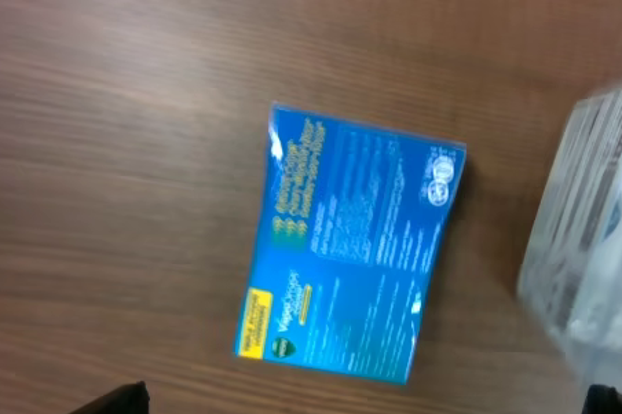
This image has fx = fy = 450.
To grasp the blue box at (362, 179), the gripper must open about 76 mm.
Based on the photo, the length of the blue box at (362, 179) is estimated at 109 mm.
